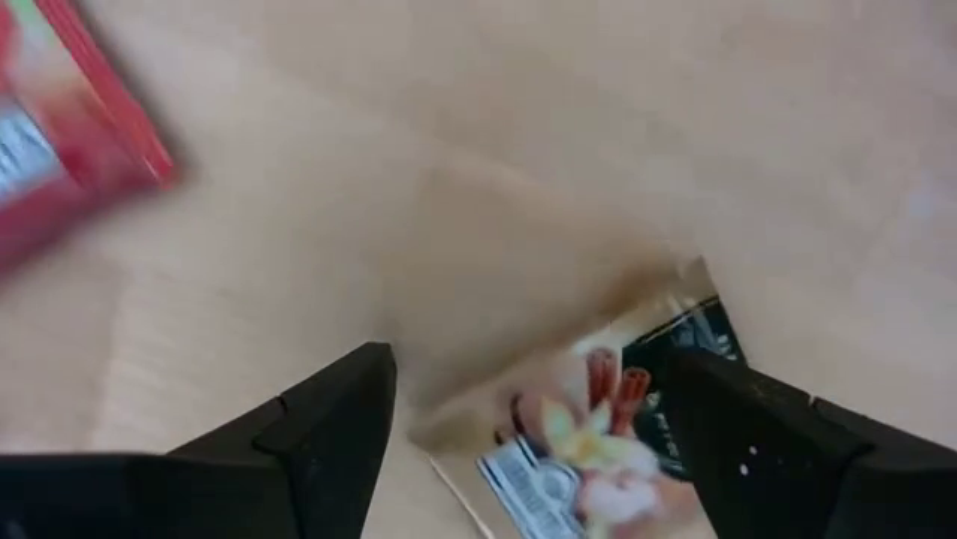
Q: Where in the image can you see the pale packet? If something is missing from the image, reply can't see it.
A: (607, 434)
